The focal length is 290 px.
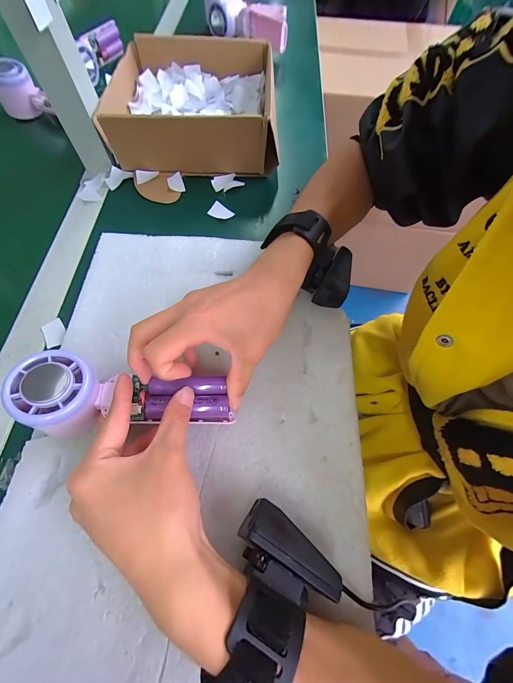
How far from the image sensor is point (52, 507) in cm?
22.1

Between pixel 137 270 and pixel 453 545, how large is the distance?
47.2 centimetres

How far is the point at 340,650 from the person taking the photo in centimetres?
16.0

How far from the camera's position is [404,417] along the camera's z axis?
35.9 centimetres

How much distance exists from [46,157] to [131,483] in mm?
593

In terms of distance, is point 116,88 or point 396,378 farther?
point 116,88

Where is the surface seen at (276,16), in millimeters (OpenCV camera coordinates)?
(41, -669, 587)

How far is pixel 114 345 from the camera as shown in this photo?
280mm

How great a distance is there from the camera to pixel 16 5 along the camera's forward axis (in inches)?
9.81

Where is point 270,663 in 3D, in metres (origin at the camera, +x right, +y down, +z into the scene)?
(0.007, 0.152, 0.134)

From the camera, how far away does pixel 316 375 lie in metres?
0.269

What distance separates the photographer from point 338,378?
0.267 meters

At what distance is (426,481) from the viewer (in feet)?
1.075

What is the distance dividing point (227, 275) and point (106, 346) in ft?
0.469

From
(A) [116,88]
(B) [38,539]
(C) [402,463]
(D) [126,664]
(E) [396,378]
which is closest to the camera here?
(D) [126,664]

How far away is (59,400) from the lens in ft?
0.668

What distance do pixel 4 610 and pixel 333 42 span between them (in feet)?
3.735

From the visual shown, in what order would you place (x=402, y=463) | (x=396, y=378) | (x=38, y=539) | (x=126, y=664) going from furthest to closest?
(x=396, y=378)
(x=402, y=463)
(x=38, y=539)
(x=126, y=664)

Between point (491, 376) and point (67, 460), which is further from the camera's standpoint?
point (67, 460)

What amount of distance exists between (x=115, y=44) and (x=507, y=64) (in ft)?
2.078

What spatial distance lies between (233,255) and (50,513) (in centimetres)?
28.7

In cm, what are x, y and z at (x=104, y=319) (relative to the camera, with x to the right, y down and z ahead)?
(-15.2, -2.2, 28.5)

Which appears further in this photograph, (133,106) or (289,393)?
(133,106)
